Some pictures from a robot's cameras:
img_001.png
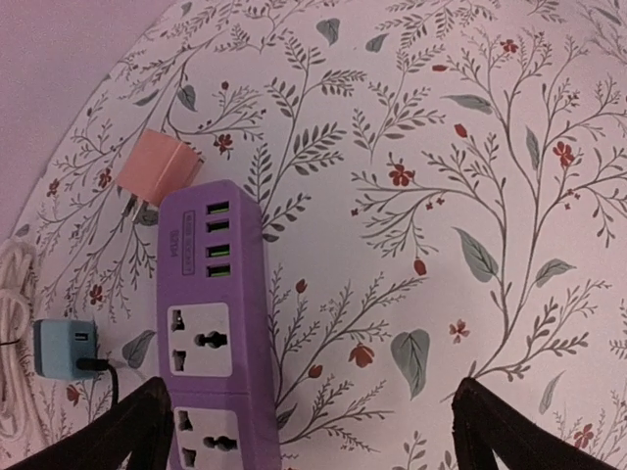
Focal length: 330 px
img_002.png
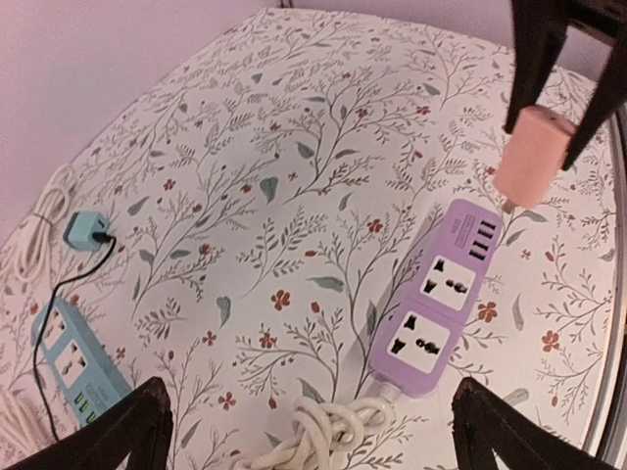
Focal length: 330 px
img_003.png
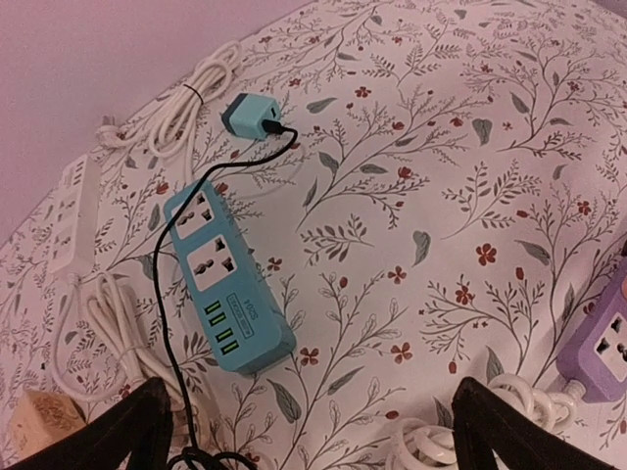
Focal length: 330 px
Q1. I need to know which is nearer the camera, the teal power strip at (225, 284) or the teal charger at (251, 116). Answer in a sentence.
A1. From the camera's viewpoint, the closer of the teal power strip at (225, 284) and the teal charger at (251, 116) is the teal power strip.

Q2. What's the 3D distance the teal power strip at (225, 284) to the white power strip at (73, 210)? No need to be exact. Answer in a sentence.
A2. In the real scene, the teal power strip at (225, 284) and the white power strip at (73, 210) are separated by 23cm, point to point.

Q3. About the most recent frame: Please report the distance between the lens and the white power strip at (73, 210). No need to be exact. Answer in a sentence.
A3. The depth of the white power strip at (73, 210) is 31cm.

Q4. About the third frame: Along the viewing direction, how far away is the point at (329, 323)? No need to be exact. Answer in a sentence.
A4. Seen from the camera, the point at (329, 323) lies at a depth of 23cm.

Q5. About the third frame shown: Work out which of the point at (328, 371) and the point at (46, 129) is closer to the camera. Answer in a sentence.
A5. Of the point at (328, 371) and the point at (46, 129), the shallower in depth is the point at (328, 371).

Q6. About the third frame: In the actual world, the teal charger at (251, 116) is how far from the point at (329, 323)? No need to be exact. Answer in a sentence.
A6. A straight line from the teal charger at (251, 116) to the point at (329, 323) would be 20cm long.

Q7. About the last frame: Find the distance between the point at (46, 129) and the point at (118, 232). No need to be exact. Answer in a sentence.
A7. The point at (46, 129) and the point at (118, 232) are 20cm apart.

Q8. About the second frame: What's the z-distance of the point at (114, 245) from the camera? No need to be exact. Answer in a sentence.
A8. The camera sees the point at (114, 245) at a depth of 32cm.

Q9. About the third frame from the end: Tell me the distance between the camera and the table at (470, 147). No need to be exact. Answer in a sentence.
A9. The table at (470, 147) is at a depth of 17cm.

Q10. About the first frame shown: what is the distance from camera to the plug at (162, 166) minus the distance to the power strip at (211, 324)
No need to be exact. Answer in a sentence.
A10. From the viewpoint, the plug at (162, 166) is farther than the power strip at (211, 324) by approximately 4cm.

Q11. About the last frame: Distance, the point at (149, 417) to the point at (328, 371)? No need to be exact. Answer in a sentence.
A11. The segment joining the point at (149, 417) and the point at (328, 371) has a length of 15cm.

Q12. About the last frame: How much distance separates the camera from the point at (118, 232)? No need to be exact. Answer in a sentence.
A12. The scene depth at the point at (118, 232) is 32cm.

